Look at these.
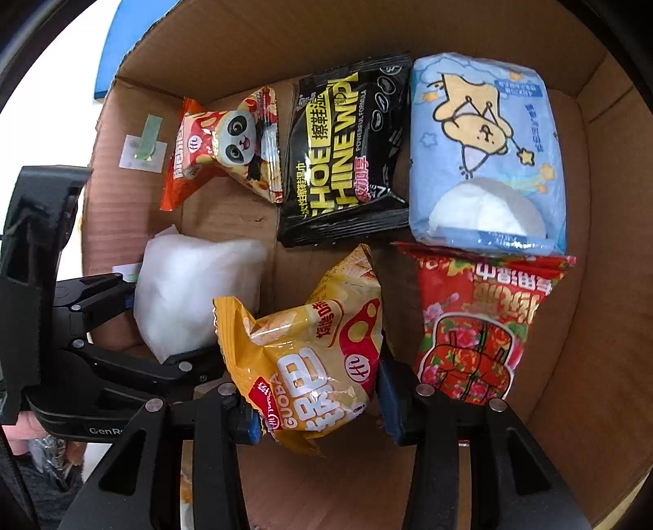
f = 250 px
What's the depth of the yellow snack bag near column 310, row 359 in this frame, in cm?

8.5 cm.

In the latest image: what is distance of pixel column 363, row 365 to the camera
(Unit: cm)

9.2 cm.

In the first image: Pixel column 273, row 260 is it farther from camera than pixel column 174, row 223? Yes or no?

No.

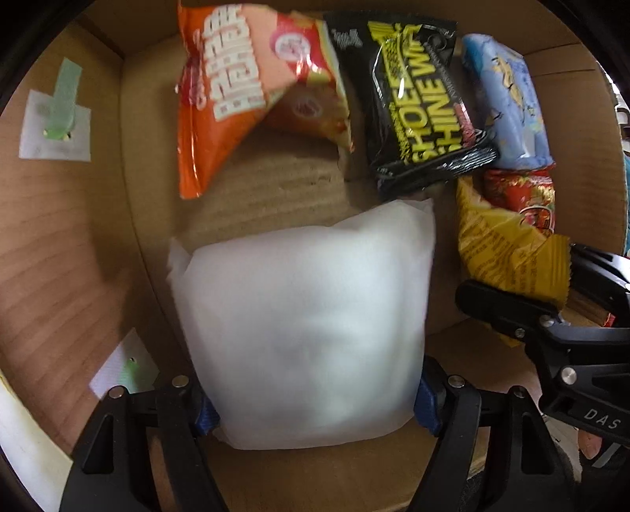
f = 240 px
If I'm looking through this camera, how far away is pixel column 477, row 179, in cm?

10.3 cm.

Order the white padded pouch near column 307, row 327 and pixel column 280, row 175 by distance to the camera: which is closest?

The white padded pouch near column 307, row 327.

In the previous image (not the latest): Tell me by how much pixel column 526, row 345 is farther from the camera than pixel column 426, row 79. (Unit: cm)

2.6 cm.

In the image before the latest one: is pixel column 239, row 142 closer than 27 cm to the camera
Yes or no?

Yes.

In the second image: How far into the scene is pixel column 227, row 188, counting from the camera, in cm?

8.6 cm.

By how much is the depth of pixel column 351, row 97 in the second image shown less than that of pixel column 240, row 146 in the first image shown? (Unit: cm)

4.9 cm.

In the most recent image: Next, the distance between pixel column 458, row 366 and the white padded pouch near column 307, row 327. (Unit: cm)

11.0 cm.

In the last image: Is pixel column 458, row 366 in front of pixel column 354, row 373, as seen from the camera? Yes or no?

No.

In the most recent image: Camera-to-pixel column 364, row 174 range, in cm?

9.2 cm.

